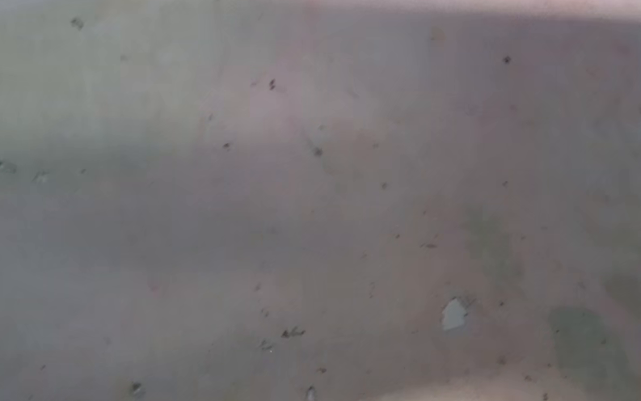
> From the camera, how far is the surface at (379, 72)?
21.8 centimeters
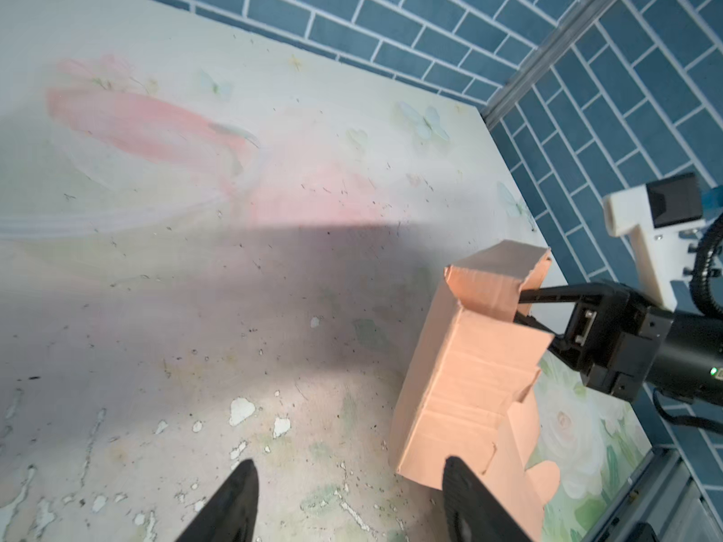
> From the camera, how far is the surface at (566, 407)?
44.7 centimeters
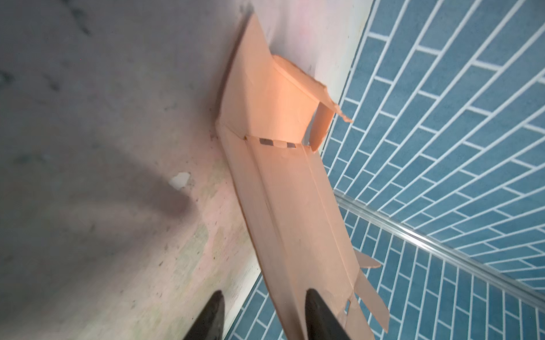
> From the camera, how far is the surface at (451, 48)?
33.8 centimeters
